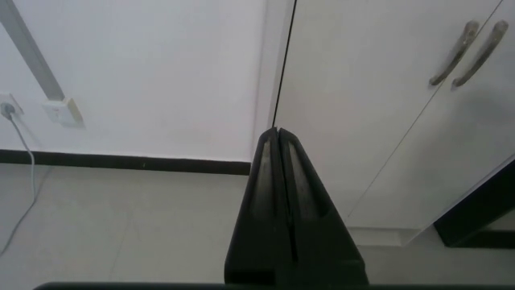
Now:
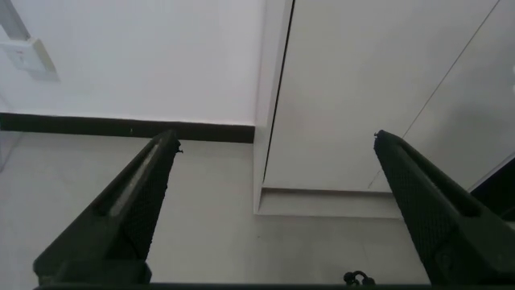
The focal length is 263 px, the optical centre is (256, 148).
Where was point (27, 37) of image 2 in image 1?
[63, 98]
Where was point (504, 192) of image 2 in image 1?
[450, 225]
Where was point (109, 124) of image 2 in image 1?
[126, 160]
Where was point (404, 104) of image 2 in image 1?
[364, 179]
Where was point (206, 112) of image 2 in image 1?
[209, 152]
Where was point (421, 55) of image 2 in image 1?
[374, 154]
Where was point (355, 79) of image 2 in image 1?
[327, 166]
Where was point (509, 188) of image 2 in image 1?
[454, 223]
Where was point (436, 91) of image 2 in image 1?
[388, 172]
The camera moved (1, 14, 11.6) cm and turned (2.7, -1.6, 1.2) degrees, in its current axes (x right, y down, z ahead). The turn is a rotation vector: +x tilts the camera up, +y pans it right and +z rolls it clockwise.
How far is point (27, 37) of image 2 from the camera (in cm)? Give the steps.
In image 1: (63, 98)
Lens distortion: small
Corrected for the turn = (63, 98) rotated by (-2.7, 1.6, -1.2) degrees = (75, 115)
Parallax in y = 115 − 37 = 78 px
Pixels from centre = 115 − 148 = -33 px
Depth = (focal length × move down − pixels from centre × move ahead) ÷ parallax = (263 × 14 − (-33) × 11.6) ÷ 78 = (3682 − (-382.8)) ÷ 78 = 4064.8 ÷ 78 = 52.1 cm
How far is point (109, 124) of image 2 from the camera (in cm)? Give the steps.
In image 1: (126, 160)
Lens distortion: small
Corrected for the turn = (126, 160) rotated by (-2.7, 1.6, -1.2) degrees = (135, 175)
Parallax in y = 175 − 124 = 51 px
Pixels from centre = 175 − 148 = 27 px
Depth = (focal length × move down − pixels from centre × move ahead) ÷ parallax = (263 × 14 − 27 × 11.6) ÷ 51 = (3682 − 313.2) ÷ 51 = 3368.8 ÷ 51 = 66.1 cm
